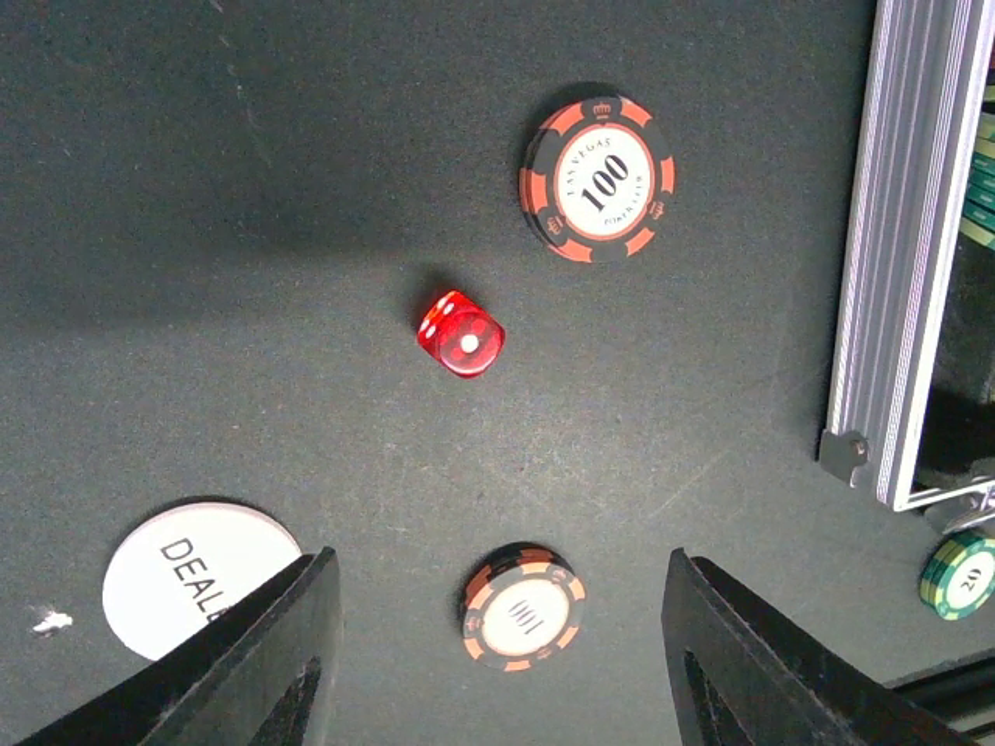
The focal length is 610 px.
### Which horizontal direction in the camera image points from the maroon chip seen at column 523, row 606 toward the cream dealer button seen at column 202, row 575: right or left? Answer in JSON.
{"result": "left"}

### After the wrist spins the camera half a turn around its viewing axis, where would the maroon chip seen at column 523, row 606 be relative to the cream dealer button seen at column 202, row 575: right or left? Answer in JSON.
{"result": "left"}

